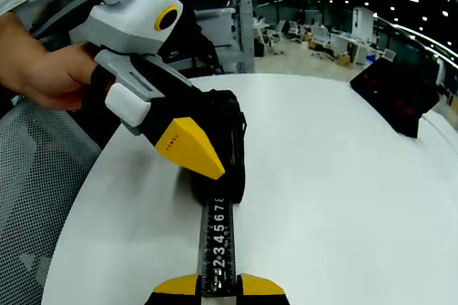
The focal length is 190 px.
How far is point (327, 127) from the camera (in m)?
0.254
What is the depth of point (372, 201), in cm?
16.2
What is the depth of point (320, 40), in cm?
306.0
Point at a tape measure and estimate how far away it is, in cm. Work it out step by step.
Location: (218, 238)
Edge pixels: (202, 247), (233, 246)
Apparent size = √((233 − 202)² + (247 − 246)²) = 31 px
Physical size ≈ 2.1 cm
Distance = focal length × physical size / apparent size = 190 × 2.1 / 31 = 12.9 cm
